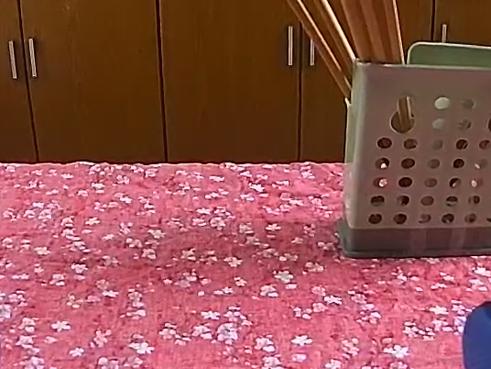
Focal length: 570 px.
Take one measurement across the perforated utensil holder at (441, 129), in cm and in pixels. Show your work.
True size ≈ 15.4 cm
Opposite edges: (432, 256), (451, 44)
Size in the image = √((451 − 432)² + (256 − 44)²) = 213 px
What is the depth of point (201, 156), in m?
1.597
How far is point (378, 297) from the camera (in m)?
0.348
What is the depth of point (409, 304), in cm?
33.9
